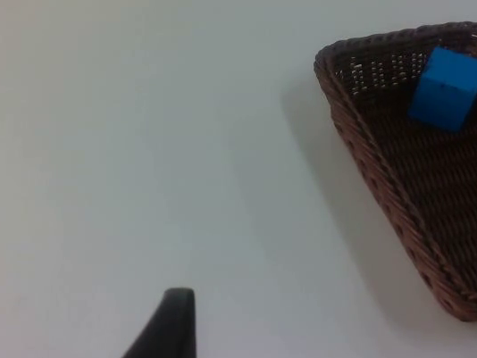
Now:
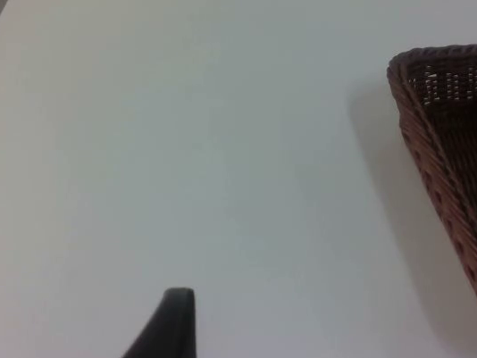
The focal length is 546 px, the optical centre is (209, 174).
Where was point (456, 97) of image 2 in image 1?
[383, 85]
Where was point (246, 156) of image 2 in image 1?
[186, 162]
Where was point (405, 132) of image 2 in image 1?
[337, 123]
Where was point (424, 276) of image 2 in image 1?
[369, 262]
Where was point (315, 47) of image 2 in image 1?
[244, 47]
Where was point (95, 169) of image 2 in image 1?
[30, 190]
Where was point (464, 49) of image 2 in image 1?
[385, 37]
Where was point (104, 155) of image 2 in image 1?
[39, 175]
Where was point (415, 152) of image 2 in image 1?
[349, 141]
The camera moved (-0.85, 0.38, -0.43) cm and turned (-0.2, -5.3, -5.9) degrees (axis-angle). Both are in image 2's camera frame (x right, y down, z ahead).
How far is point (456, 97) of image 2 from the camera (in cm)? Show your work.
Same point in image 1: (383, 85)
Lens distortion: small
With the camera's turn undone = (383, 85) rotated by (0.2, 5.3, 5.9) degrees = (449, 102)
Parallax in x = 449 - 456 = -7 px, too small to triangulate
Depth by eye ~ 53.7 cm
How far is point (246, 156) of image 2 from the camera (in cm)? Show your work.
Same point in image 1: (186, 162)
Lens distortion: small
With the camera's turn undone = (186, 162) rotated by (0.2, 5.3, 5.9) degrees = (238, 160)
Parallax in x = 238 - 246 = -8 px, too small to triangulate
Depth by eye ~ 52.7 cm
